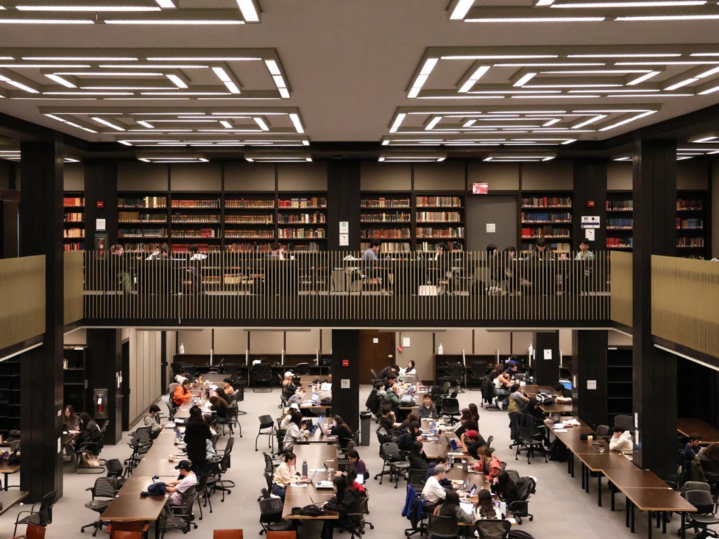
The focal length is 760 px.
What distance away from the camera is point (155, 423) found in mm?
15317

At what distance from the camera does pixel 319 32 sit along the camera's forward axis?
6.93 metres

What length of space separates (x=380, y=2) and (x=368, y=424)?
11.9 m

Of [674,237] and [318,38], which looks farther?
[674,237]

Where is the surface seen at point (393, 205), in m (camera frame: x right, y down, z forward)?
(0.82, -1.56, 18.47)

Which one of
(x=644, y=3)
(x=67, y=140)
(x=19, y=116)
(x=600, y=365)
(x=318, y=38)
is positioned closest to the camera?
(x=644, y=3)

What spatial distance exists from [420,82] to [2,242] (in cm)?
893

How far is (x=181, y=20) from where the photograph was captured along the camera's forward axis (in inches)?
245

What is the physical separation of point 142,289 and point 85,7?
9364 millimetres

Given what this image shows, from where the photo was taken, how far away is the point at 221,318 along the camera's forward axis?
1462 centimetres

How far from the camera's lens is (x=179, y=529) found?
37.5 feet

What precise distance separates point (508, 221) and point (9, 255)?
11.1 metres

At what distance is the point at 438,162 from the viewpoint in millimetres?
18523

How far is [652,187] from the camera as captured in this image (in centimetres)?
1306

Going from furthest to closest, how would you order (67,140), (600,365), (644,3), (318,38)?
(600,365) → (67,140) → (318,38) → (644,3)

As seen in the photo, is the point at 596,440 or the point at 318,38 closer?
the point at 318,38

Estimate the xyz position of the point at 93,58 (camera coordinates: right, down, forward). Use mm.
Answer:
(-2614, -2074, 7367)

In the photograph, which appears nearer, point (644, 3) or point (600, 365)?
point (644, 3)

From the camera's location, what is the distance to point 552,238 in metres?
18.2

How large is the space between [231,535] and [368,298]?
6.48m

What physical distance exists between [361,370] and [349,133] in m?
10.6

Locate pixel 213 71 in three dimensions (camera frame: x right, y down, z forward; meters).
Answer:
(-1.61, -2.18, 8.31)

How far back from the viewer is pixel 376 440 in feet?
56.3
